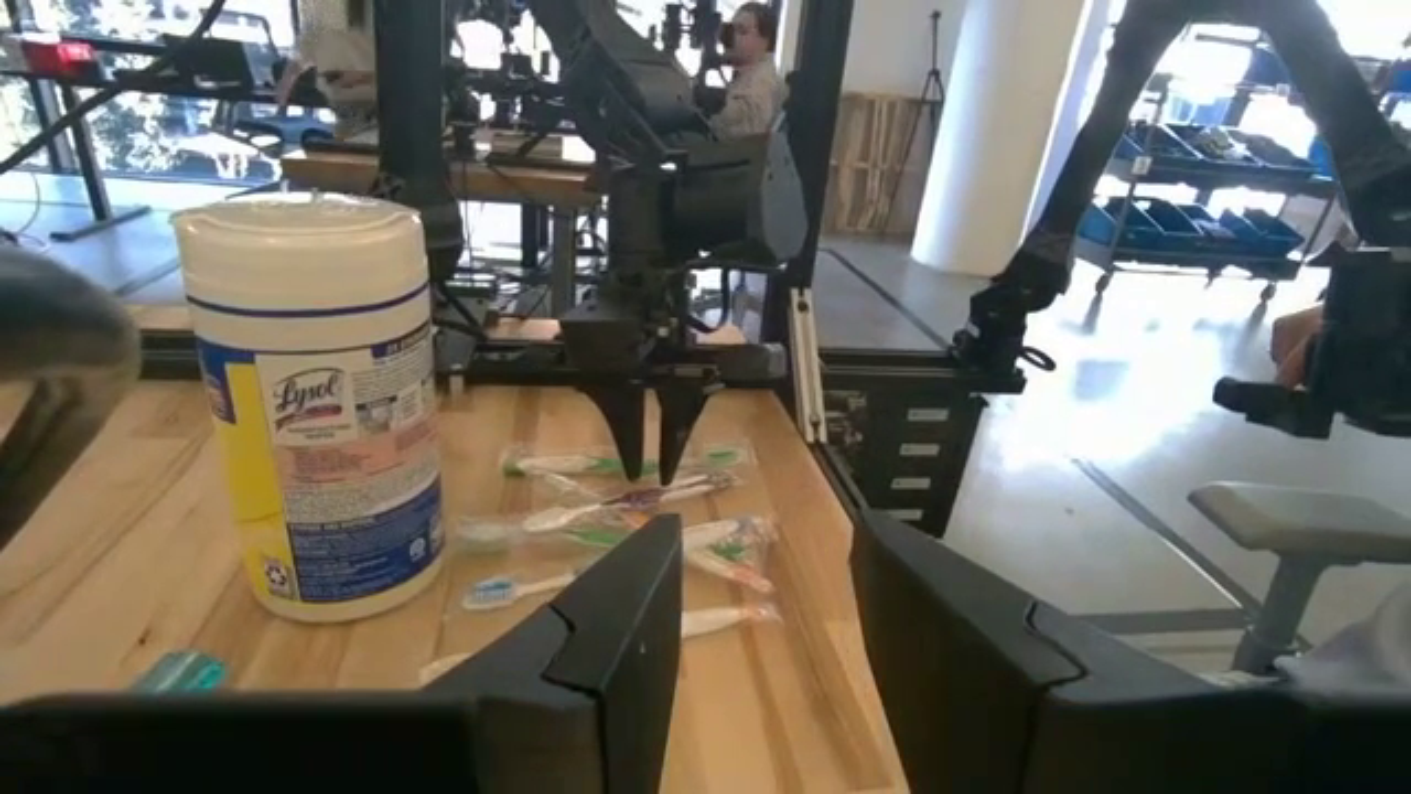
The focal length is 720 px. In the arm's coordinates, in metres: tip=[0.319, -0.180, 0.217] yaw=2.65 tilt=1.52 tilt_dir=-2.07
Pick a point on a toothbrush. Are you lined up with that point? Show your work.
Toothbrush: pixel (497, 592)
Going straight down, the gripper lands: below the picture
Offset right in the picture ≈ -0.111 m
Offset up in the picture ≈ 0.248 m
Picture right, in the arm's axes = (cos(yaw), sin(yaw)) = (cos(2.65), sin(2.65)) = (-0.882, 0.472)
Picture up, in the arm's axes = (-sin(yaw), cos(yaw)) = (-0.472, -0.882)
Move = offset right · picture right + offset up · picture up = -0.111 · (-0.882, 0.472) + 0.248 · (-0.472, -0.882) = (-0.019, -0.271) m
Goal = tip + move = (0.319, -0.180) + (-0.019, -0.271) = (0.300, -0.451) m
Distance to move = √((-0.019)² + (-0.271)²) = 0.272 m
Lined up (within 0.02 m)? 0.272 ≥ 0.02, so no
